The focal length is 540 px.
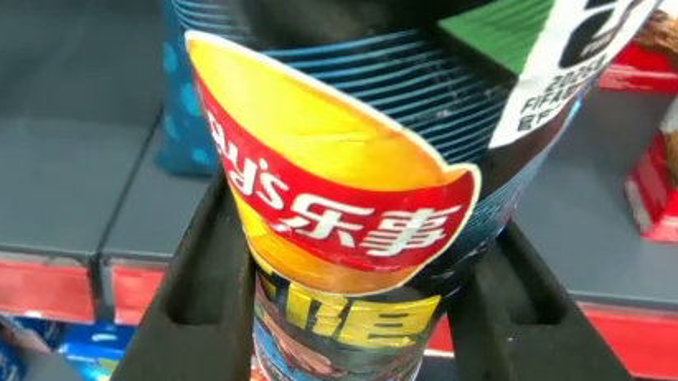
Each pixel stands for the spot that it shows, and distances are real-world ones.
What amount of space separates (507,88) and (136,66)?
421 millimetres

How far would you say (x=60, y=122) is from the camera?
1.279 ft

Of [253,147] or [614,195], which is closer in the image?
[253,147]

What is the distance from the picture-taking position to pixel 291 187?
2.60 inches

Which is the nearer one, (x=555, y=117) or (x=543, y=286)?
(x=555, y=117)

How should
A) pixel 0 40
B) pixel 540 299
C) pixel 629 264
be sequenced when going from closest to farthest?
pixel 540 299
pixel 629 264
pixel 0 40

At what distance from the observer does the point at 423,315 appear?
0.311 feet

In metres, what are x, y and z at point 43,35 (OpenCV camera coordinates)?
(-0.256, -0.135, 0.454)

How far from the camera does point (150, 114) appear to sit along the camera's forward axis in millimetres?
391

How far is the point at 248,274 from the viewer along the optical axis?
0.095m

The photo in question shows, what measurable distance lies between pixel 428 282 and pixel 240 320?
0.030m

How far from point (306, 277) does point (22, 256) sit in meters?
0.308

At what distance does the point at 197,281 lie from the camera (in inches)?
3.63

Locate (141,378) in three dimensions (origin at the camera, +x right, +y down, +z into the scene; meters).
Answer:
(-0.027, 0.026, 0.073)

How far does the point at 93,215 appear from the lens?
341mm

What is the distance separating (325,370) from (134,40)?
407 millimetres

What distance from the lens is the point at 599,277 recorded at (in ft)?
1.046

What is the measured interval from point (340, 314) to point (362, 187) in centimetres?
3.4

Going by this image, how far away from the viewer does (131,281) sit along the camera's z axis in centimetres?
32.5

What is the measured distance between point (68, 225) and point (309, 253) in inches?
12.16

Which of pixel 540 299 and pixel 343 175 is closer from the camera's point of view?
pixel 343 175

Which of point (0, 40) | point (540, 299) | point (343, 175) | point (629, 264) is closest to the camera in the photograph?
point (343, 175)

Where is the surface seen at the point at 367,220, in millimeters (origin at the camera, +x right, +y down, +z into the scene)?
(4, 4, 68)
